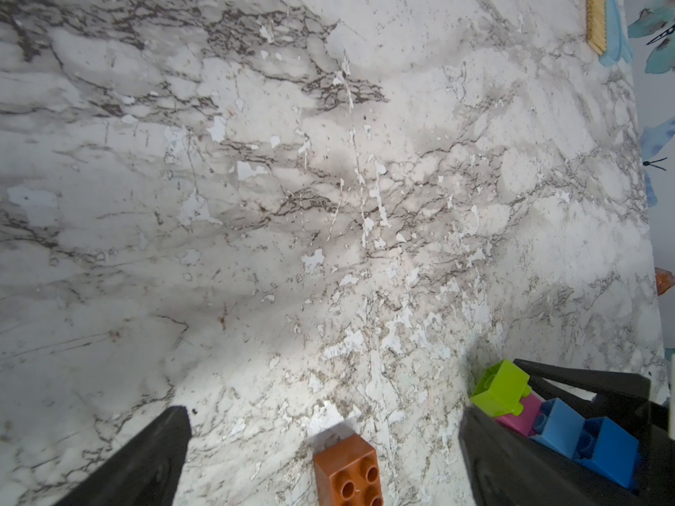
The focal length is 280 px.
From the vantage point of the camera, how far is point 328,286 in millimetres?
173

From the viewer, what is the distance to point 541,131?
0.33m

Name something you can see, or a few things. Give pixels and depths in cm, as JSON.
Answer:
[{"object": "orange brick", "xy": [346, 471], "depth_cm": 15.3}]

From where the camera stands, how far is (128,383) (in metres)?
0.12

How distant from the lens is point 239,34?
6.10 inches

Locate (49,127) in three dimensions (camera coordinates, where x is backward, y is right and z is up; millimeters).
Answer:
(-109, -118, 48)

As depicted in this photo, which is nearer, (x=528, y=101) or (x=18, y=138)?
(x=18, y=138)

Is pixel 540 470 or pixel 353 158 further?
pixel 353 158

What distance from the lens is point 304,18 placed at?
17.7cm

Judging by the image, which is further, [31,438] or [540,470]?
[31,438]

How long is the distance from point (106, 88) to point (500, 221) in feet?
0.98

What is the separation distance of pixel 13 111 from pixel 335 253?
0.15 m

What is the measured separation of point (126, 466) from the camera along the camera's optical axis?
6.7cm

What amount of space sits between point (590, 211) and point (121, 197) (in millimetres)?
490

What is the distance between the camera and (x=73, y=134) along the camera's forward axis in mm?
113

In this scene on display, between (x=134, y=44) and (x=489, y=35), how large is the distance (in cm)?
30.4

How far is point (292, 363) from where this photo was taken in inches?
6.21

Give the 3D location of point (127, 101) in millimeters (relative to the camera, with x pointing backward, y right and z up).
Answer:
(-125, -96, 65)
